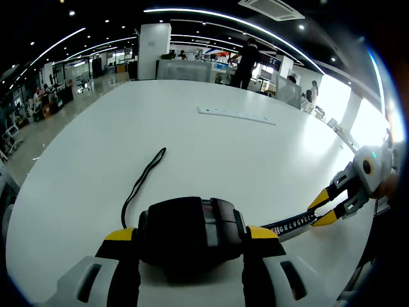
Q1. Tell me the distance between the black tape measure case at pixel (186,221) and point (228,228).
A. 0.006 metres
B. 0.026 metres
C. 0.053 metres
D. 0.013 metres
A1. B

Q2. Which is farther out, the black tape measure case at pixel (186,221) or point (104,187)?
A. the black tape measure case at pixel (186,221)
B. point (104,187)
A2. B

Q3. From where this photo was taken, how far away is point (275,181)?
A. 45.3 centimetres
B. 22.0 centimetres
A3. B

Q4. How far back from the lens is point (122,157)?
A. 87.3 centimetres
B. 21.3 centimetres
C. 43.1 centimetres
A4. B

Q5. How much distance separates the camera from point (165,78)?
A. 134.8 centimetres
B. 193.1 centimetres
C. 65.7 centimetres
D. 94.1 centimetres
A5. D

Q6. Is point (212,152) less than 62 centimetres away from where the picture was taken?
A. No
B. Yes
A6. B

